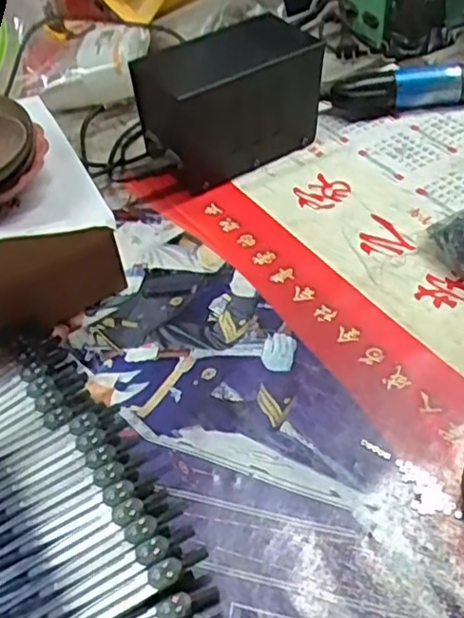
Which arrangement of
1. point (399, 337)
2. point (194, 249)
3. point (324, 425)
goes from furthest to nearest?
point (194, 249) → point (399, 337) → point (324, 425)

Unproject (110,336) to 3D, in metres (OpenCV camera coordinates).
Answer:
(-0.093, 0.021, 0.498)

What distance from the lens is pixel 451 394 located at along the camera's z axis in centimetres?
42.7

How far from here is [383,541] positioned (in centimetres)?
36.2

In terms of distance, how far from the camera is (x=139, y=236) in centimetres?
57.3

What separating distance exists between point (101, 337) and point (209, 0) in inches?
19.13

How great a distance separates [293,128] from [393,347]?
27.1 cm

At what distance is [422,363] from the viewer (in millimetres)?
449

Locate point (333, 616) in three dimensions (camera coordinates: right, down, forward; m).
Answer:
(0.055, 0.166, 0.339)

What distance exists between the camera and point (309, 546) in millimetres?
368

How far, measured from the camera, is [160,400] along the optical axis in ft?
1.480

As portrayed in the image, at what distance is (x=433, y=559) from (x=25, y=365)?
0.298m

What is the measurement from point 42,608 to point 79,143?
0.462 meters

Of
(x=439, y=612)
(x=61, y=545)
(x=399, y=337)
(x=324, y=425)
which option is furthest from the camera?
(x=399, y=337)

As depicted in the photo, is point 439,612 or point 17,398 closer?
point 439,612

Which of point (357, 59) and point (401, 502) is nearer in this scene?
point (401, 502)

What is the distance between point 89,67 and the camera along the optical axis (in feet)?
2.177

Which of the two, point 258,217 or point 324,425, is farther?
point 258,217

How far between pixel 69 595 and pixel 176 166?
1.233 ft

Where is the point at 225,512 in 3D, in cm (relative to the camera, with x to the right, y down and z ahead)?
(-0.4, 12.4, 38.8)

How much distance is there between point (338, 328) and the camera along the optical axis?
1.582 feet

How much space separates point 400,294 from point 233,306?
0.132 m

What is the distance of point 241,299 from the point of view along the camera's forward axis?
0.508 metres
